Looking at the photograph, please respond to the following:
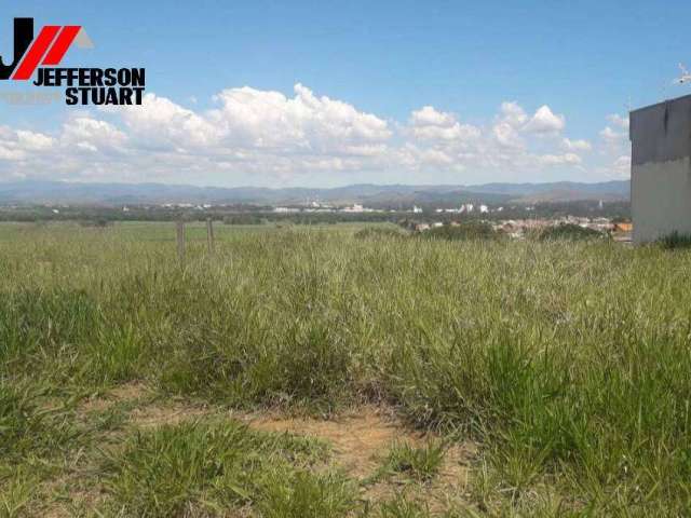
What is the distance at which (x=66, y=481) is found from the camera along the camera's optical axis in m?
2.65

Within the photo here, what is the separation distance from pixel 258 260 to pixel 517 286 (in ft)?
12.4

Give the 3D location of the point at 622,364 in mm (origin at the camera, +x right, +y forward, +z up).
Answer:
(1610, 3287, -612)

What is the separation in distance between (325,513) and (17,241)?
16792 millimetres

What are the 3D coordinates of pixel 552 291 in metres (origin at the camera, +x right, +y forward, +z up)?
(1.82, 4.98, -0.29)

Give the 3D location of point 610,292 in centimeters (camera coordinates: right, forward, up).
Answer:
(232, 495, -30)

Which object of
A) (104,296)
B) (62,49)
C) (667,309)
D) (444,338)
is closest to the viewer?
(444,338)

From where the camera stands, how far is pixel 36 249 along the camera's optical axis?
13391mm

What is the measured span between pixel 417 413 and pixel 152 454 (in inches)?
56.8

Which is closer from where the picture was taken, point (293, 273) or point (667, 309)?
point (667, 309)

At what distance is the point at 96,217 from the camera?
3183cm

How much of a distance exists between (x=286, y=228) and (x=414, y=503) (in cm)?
1076

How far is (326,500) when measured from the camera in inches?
93.5

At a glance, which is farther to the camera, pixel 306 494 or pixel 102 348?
pixel 102 348

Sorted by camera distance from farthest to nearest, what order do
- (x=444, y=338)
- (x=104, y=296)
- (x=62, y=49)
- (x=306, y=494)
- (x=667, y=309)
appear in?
(x=62, y=49)
(x=104, y=296)
(x=667, y=309)
(x=444, y=338)
(x=306, y=494)

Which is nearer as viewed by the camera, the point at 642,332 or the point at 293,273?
the point at 642,332

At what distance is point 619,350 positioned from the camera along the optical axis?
3.48 m

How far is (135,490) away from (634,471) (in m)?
2.16

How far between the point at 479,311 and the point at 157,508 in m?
2.60

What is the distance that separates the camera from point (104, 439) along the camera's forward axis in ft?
10.1

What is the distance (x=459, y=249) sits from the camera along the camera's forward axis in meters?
8.07

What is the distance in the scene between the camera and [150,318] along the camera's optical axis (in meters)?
4.66

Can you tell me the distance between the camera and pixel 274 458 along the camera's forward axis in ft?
9.05
